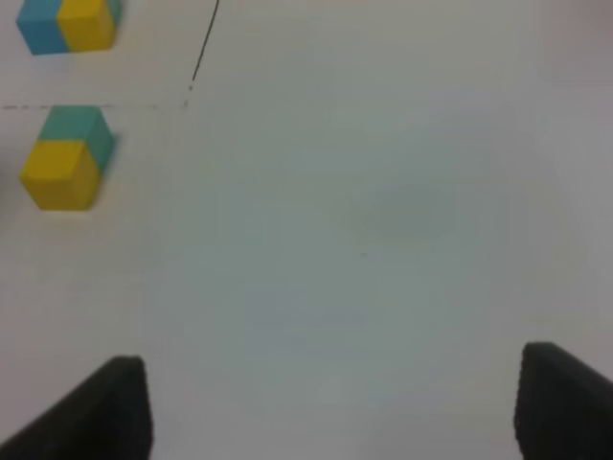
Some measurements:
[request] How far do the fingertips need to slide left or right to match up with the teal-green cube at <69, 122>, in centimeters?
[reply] Around 18.9 cm left.
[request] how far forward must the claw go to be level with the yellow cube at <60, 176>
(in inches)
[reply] Still 12.2 in.
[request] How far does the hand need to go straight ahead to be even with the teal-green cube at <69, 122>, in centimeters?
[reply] 36.0 cm more.
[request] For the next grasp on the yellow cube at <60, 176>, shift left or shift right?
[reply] left
